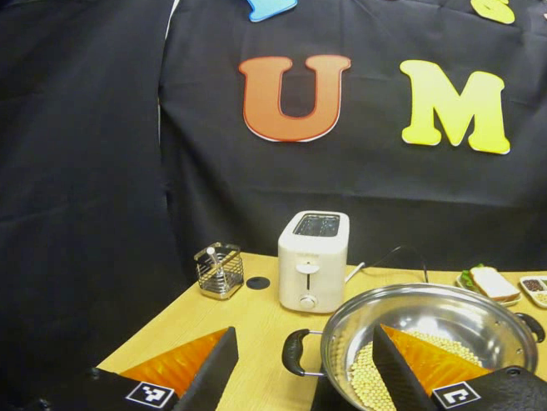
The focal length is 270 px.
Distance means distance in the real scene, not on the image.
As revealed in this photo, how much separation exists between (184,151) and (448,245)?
87.4cm

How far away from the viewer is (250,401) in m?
0.259

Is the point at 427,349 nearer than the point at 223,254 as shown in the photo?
Yes

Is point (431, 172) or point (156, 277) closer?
point (431, 172)

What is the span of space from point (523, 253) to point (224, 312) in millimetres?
881

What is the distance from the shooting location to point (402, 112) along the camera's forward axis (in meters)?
0.629

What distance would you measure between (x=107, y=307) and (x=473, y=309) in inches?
35.73

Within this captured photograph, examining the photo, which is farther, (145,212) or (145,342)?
(145,212)

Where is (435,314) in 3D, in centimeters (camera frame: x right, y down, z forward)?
(24.1, 18.8, 31.5)

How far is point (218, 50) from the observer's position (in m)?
0.715

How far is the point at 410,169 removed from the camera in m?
0.653

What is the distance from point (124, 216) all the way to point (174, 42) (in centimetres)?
69.2

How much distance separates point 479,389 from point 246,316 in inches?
18.32

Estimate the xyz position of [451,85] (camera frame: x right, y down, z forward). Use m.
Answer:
(0.492, -0.408, 0.566)

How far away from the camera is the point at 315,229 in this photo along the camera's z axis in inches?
19.90

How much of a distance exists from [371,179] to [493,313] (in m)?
0.508

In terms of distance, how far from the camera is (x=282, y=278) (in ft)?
1.538

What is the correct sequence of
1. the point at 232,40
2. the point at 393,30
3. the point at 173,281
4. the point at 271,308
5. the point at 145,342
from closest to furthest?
the point at 145,342, the point at 271,308, the point at 393,30, the point at 232,40, the point at 173,281

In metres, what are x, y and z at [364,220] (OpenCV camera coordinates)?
(0.254, 0.047, 0.714)

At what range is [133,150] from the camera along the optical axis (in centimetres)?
71.6

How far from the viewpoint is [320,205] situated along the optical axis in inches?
29.21

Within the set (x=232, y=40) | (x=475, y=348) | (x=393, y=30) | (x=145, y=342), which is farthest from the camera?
(x=232, y=40)

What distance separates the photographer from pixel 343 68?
644mm
